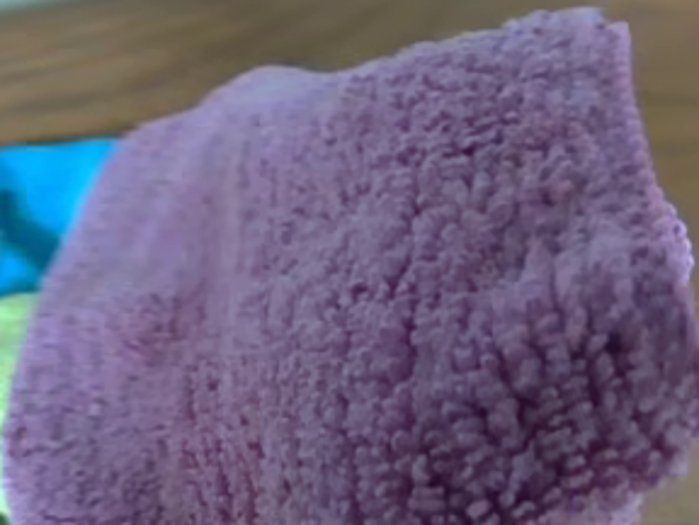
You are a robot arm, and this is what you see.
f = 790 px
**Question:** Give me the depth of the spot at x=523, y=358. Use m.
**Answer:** 0.079 metres

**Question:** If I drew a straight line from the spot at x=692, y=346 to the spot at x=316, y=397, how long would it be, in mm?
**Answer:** 38 millimetres

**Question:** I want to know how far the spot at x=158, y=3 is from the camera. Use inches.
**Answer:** 14.4 inches

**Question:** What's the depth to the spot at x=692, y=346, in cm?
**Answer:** 7.6 centimetres

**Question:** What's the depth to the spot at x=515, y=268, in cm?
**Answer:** 8.5 centimetres

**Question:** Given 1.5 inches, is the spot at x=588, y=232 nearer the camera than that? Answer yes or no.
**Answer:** No

